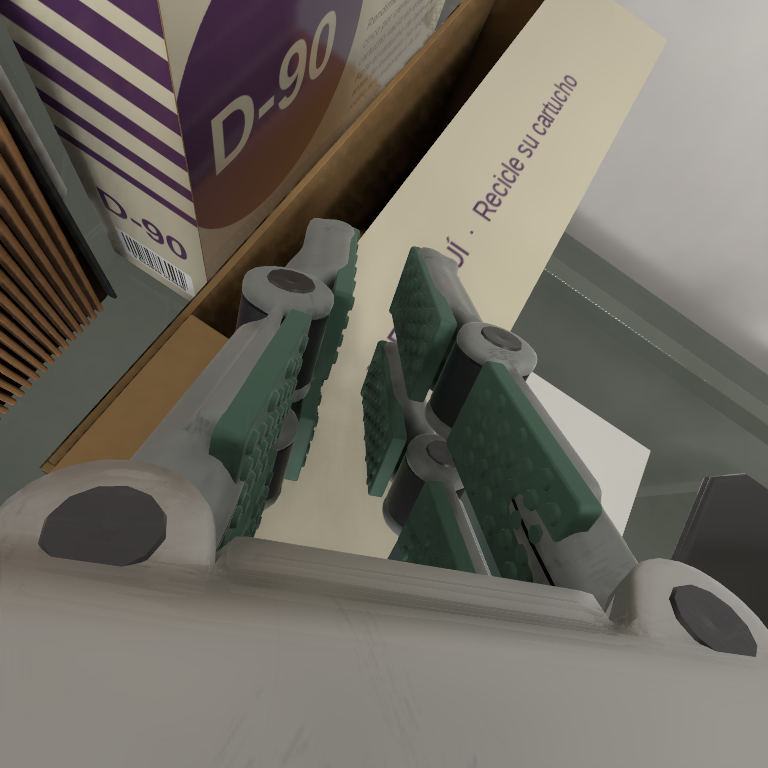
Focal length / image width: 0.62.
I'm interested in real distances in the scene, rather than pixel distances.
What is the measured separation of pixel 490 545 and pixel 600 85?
295 mm

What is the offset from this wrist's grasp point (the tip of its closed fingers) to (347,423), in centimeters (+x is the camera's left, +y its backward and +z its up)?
(0.7, -5.1, -2.4)

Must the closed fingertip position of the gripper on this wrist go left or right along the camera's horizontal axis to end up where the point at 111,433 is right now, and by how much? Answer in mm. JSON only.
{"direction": "left", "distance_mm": 84}

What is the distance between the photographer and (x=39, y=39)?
24.6 cm

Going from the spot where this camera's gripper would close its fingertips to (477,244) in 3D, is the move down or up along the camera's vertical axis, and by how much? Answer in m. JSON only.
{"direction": "up", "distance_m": 0.053}

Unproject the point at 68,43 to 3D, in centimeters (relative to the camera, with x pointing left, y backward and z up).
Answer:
(15.4, -23.6, 16.6)

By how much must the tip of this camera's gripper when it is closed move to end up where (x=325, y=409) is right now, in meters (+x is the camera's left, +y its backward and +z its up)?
(0.015, -0.050, -0.019)

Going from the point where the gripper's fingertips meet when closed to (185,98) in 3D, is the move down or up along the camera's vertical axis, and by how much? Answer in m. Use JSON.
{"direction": "up", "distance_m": 0.128}

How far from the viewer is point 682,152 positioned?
21.16 inches

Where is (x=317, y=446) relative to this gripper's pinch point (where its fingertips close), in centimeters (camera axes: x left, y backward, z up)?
(1.8, -4.6, -3.2)

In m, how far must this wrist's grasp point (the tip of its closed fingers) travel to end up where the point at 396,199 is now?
0.112

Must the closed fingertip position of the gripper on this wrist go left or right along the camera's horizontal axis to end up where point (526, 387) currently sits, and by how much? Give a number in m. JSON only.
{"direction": "right", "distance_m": 0.030}

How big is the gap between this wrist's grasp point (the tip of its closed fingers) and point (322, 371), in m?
0.031

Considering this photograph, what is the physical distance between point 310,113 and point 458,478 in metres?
0.365

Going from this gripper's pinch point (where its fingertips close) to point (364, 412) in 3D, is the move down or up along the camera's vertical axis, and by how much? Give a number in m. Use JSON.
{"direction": "down", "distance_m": 0.018}

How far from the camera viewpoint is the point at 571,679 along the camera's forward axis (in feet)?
0.118

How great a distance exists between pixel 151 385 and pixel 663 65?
1.877 feet

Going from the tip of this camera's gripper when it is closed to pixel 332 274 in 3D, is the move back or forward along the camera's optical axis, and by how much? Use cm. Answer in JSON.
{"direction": "back", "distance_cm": 3.1}

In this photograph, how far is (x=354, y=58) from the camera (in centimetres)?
38.9

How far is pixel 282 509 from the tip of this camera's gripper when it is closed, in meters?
0.070
